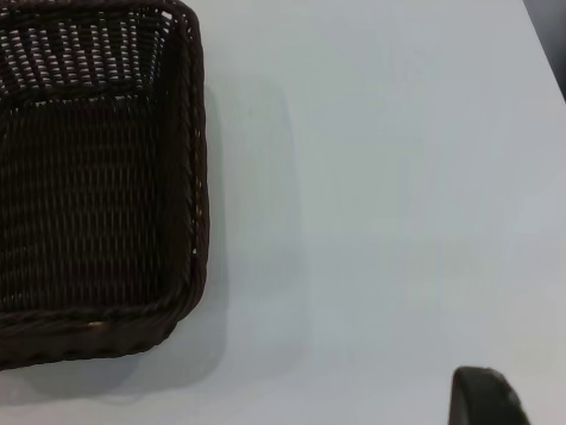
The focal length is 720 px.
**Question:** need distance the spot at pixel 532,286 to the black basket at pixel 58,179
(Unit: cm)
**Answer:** 37.9 cm

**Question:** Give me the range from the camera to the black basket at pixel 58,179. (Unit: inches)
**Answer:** 23.3 in

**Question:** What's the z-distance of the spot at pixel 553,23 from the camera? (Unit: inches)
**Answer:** 35.2 in

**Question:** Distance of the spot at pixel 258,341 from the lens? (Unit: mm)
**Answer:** 512 mm

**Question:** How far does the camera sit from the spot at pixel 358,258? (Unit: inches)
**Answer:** 21.6 in

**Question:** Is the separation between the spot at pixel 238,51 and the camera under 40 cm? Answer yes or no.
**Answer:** no

